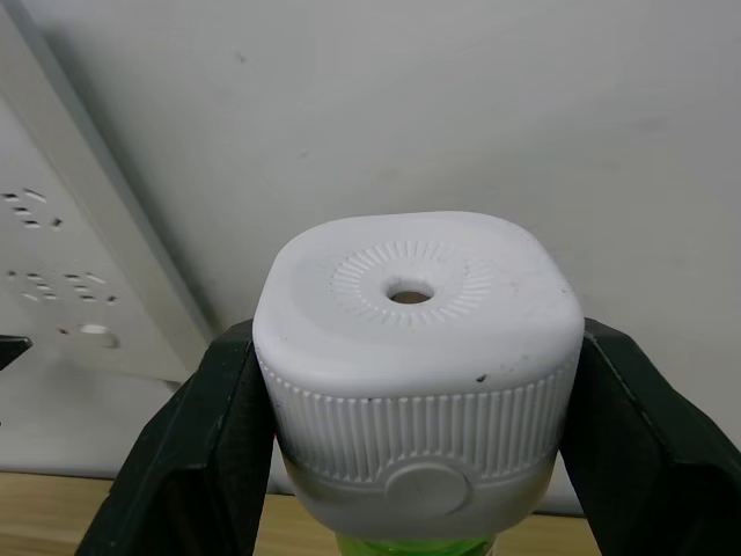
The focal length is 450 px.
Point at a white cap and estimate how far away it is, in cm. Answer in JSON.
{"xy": [420, 411], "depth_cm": 6.3}
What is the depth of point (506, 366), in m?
0.063
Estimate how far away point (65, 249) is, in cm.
18.8
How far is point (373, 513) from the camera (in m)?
0.073
